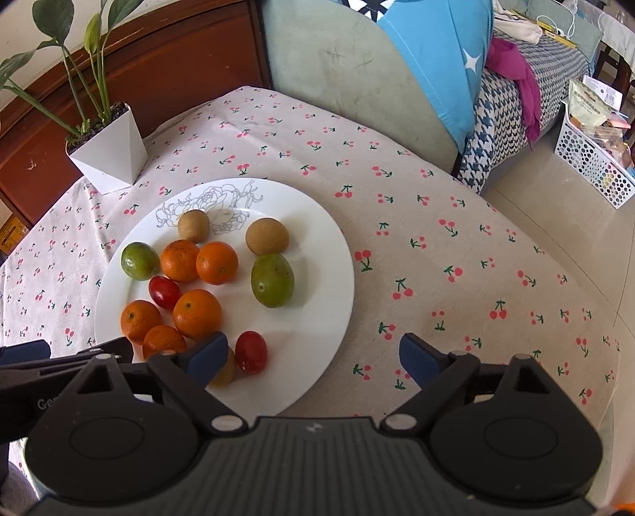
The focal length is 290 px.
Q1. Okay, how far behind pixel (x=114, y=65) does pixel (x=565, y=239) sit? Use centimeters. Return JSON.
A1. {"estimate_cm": 34}

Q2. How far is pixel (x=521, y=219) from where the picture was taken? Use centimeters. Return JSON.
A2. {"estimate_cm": 61}

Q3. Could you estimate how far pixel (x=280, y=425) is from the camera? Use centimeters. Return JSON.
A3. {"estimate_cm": 6}

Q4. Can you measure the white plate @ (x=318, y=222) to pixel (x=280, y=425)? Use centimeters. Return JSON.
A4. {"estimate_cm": 17}

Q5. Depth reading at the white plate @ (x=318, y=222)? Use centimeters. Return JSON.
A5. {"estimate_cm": 21}

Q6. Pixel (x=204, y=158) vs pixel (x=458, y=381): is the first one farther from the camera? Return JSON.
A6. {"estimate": true}

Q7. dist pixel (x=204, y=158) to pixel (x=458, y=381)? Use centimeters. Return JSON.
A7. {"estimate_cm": 32}

